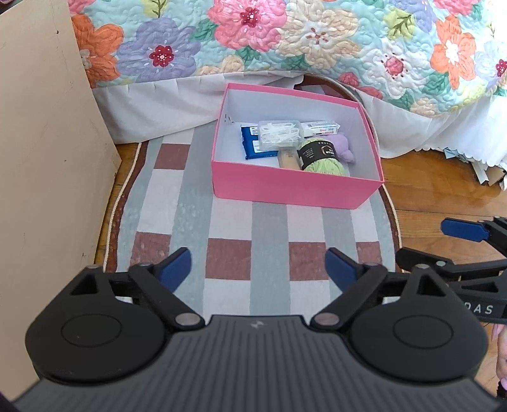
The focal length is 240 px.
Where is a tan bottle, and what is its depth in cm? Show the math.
Position in the image: (288, 158)
Opposite edges: (278, 161), (298, 157)
Size in pixels = sqrt((298 - 278)^2 + (161 - 157)^2) = 20 px
Actual size ≈ 4.0 cm
Distance = focal length * actual size / size in pixels = 240 * 4.0 / 20 = 48.0 cm
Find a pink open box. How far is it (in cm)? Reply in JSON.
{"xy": [294, 186], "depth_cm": 38.0}
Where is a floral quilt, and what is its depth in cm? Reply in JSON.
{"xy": [285, 41], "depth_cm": 37.6}
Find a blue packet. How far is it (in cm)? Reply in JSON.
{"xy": [253, 145], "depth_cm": 47.4}
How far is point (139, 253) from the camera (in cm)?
35.2
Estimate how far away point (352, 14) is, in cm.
28.5
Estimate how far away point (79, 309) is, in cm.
5.3
